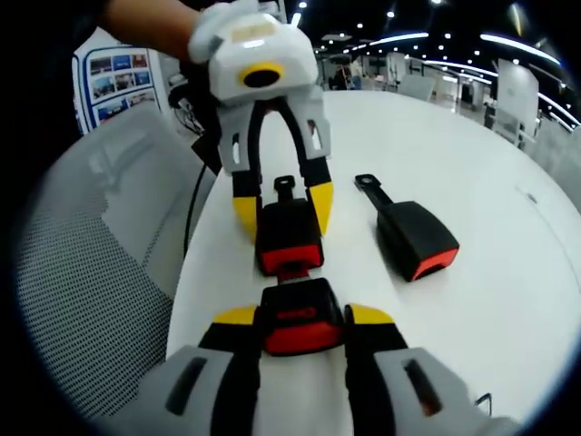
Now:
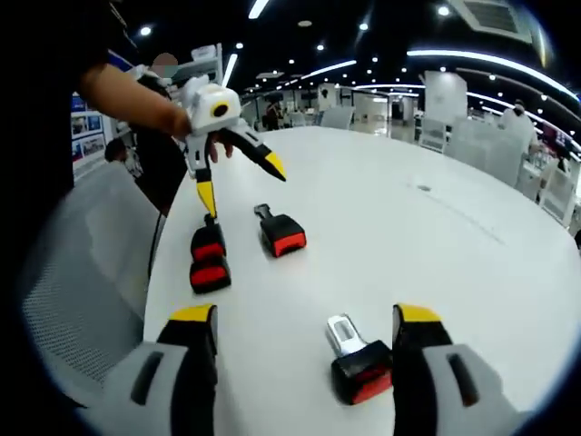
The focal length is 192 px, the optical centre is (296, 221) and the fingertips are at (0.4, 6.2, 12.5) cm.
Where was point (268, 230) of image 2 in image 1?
[401, 232]
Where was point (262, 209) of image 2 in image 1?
[369, 183]
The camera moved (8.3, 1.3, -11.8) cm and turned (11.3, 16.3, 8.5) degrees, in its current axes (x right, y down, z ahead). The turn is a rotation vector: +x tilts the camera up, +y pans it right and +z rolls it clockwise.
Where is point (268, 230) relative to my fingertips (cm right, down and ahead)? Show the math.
In image 1: (401, 232)
Lens distortion: too large to triangulate
Depth by eye ≈ 26.3 cm
Right of the camera ≈ -4.0 cm
Down from the camera ≈ 1.1 cm
Offset = (right, down, depth) - fingertips = (-4.0, 1.1, 26.3) - (0.4, 6.2, 12.5) = (-4.4, -5.1, 13.8) cm
Would the fingertips close on that exact spot? no
